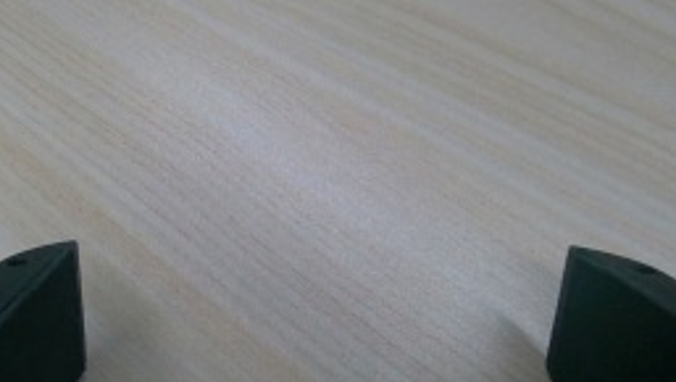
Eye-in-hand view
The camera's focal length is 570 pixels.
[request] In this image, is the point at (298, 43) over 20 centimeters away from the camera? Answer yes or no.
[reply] no
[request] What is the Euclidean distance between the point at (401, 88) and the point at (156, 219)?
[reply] The distance is about 6.7 centimeters.
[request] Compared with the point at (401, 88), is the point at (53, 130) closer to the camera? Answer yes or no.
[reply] yes
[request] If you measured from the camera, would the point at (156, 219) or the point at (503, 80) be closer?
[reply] It looks like the point at (156, 219) is nearer.
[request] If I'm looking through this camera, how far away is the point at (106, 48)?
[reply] 13.9 centimeters, roughly.
